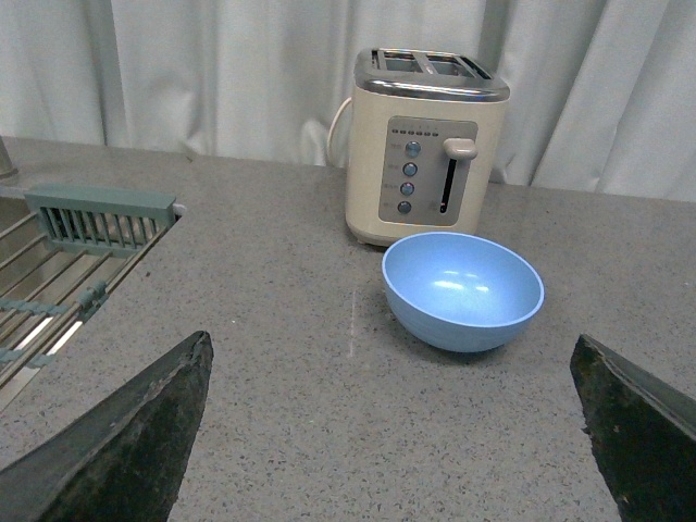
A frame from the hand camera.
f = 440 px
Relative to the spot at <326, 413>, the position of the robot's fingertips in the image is higher.
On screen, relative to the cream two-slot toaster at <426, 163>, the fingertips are lower.
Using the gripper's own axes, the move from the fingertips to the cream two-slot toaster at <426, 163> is 68 mm to the right, 57 mm down and 339 mm forward.
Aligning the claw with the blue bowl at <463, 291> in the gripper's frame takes 103 mm to the right and 165 mm down.
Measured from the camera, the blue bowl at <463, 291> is 423 mm away.
